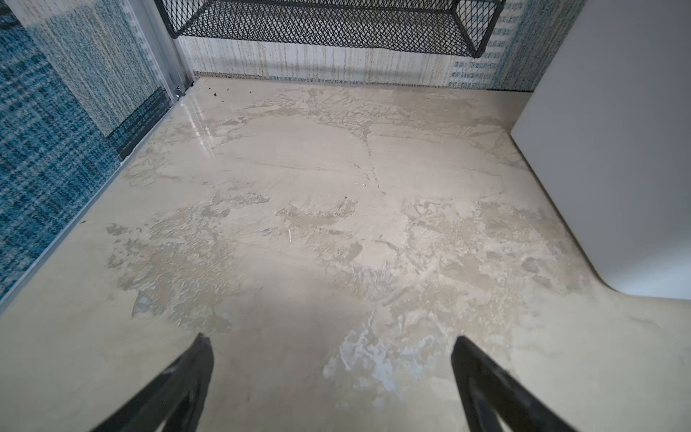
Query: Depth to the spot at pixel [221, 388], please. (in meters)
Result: 0.141 metres.
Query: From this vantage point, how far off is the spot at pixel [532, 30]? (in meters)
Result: 0.338 metres.
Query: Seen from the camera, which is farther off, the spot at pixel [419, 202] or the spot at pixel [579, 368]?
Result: The spot at pixel [419, 202].
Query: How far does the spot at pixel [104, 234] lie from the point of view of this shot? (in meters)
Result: 0.202 metres.
